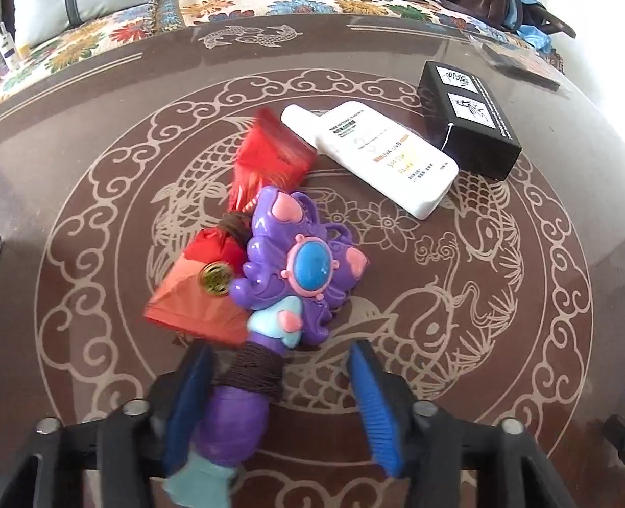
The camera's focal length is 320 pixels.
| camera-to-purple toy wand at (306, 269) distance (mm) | 113 |
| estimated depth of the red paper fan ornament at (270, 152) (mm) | 151 |
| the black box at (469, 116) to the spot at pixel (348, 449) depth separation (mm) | 67 |
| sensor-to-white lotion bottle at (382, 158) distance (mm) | 167 |
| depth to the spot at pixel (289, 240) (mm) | 114 |
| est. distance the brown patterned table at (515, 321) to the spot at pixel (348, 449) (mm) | 109 |
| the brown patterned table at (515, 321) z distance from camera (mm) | 141 |
